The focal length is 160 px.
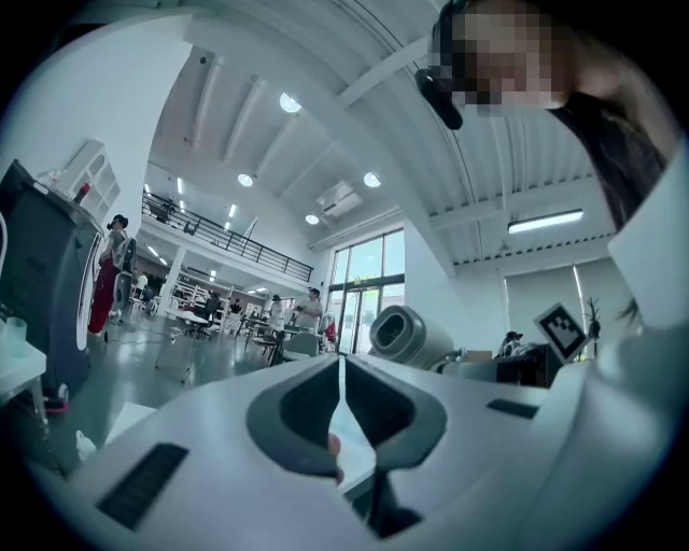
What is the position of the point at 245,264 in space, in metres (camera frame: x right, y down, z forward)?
(-3.427, -0.396, 5.304)

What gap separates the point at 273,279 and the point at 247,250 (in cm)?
153.8

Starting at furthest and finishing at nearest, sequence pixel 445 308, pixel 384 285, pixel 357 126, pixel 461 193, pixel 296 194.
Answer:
1. pixel 296 194
2. pixel 384 285
3. pixel 445 308
4. pixel 461 193
5. pixel 357 126

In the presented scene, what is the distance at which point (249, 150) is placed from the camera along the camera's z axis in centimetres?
435.3

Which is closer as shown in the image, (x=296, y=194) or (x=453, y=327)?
(x=453, y=327)

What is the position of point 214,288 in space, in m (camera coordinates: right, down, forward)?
(-5.261, 0.567, 5.712)

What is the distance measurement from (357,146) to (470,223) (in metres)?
2.038

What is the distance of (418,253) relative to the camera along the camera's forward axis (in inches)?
162.12

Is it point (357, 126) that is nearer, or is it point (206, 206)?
point (357, 126)

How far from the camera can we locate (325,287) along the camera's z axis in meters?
6.519

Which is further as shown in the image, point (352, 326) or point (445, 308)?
point (352, 326)

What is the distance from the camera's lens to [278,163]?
188.85 inches

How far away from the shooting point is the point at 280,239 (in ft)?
22.093

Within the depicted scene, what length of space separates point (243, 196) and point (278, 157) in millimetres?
2210

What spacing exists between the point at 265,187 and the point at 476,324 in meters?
8.194

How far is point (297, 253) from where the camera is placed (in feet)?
23.815

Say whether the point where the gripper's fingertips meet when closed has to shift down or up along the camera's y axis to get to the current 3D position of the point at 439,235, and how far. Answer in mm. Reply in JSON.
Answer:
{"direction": "up", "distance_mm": 694}

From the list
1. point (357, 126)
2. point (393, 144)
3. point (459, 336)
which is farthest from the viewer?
point (459, 336)

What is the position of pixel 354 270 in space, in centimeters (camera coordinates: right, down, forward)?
(47.0, -17.3, 605.6)

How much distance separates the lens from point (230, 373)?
1.730 m

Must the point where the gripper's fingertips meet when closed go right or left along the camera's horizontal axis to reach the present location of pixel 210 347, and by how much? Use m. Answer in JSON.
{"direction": "left", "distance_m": 2.655}

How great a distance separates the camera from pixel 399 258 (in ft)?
15.985

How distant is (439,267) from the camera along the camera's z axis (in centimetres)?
360.5

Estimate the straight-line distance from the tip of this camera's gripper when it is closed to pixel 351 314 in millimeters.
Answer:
5634

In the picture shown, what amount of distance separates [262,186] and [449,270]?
7202mm

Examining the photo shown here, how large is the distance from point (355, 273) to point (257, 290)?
4.589 meters

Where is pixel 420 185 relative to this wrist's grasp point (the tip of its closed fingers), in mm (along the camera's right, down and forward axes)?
(920, -1120, 1568)
